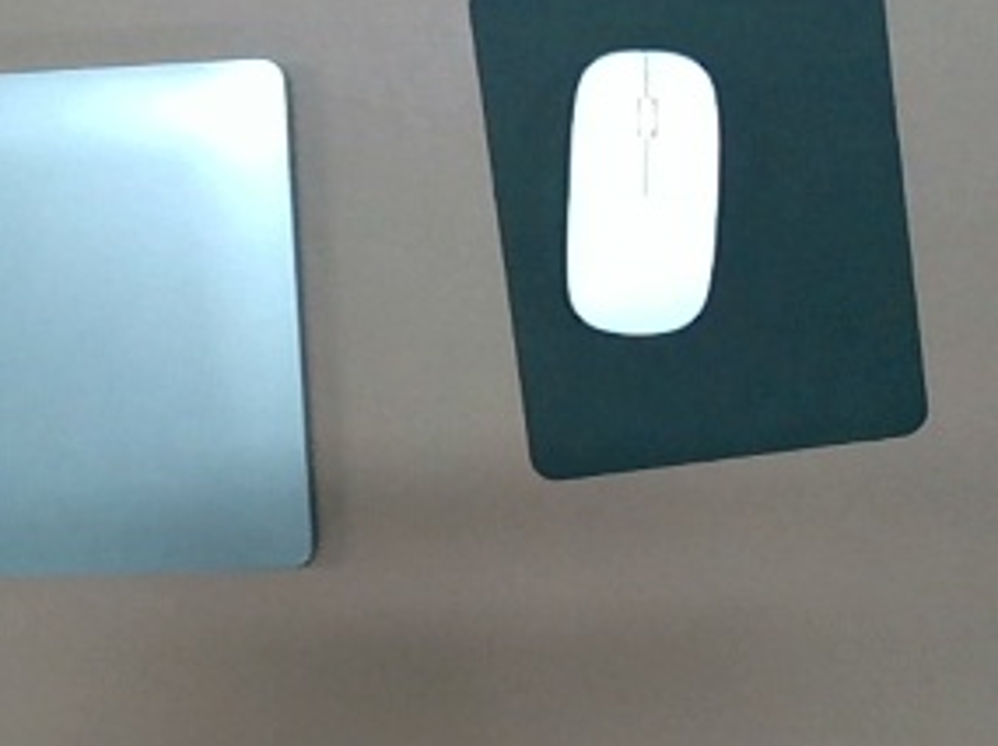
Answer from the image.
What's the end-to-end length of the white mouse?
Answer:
~11.5 centimeters
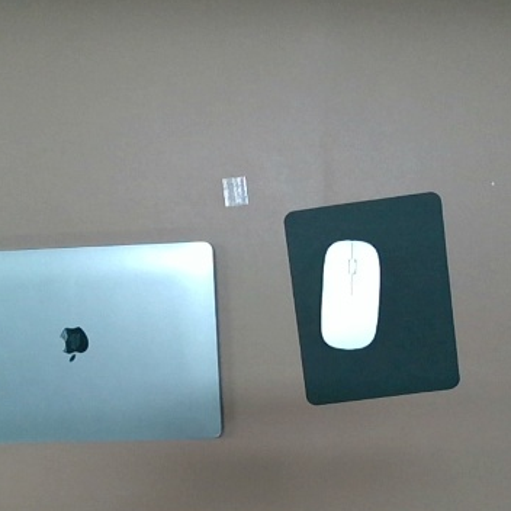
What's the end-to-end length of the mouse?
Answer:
~11.5 centimeters
